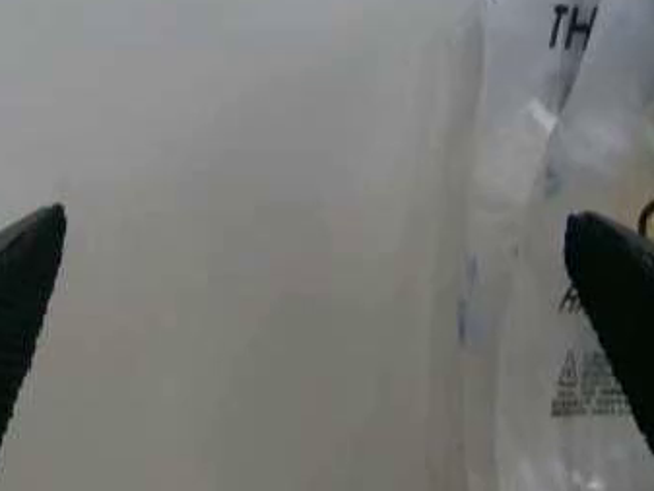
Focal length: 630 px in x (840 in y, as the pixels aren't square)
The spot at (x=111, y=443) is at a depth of 52 cm.
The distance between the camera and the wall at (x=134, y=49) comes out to 47 cm.
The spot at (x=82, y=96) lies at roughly 47 cm from the camera.
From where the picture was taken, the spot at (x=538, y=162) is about 47 cm away.
